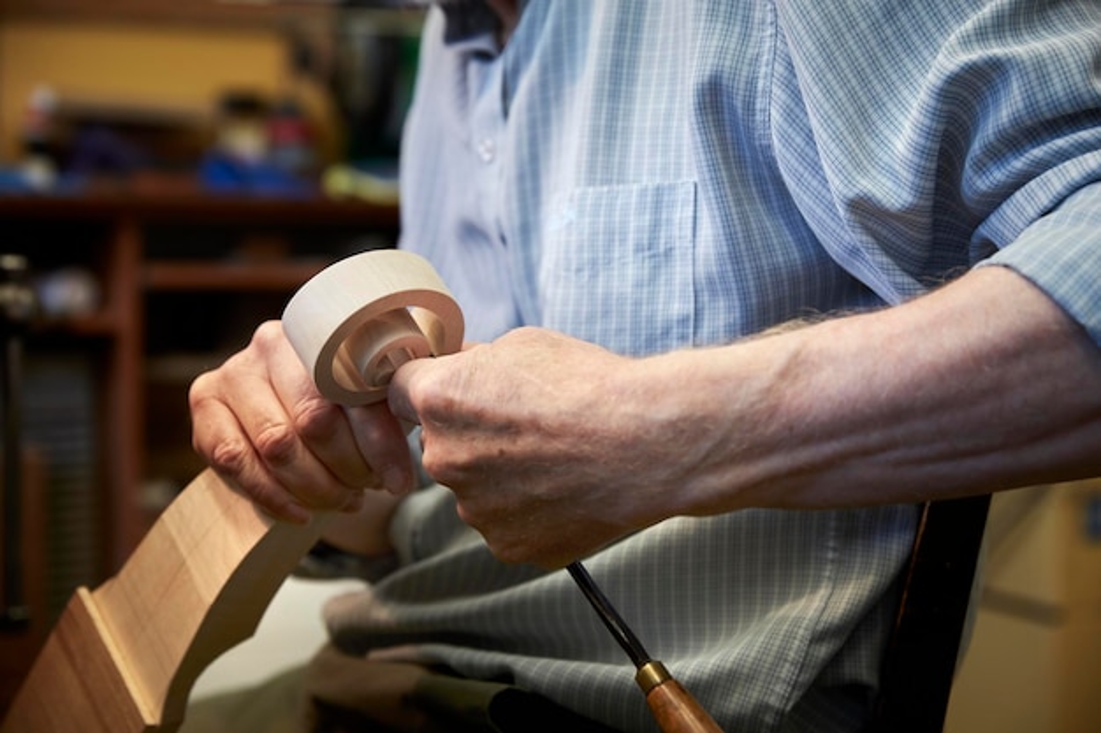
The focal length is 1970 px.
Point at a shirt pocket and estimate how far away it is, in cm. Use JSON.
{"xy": [621, 266], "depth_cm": 99.2}
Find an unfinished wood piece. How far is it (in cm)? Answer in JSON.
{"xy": [370, 322], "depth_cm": 88.9}
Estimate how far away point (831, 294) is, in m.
0.968
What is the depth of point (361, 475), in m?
0.945
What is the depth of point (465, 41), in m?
1.178
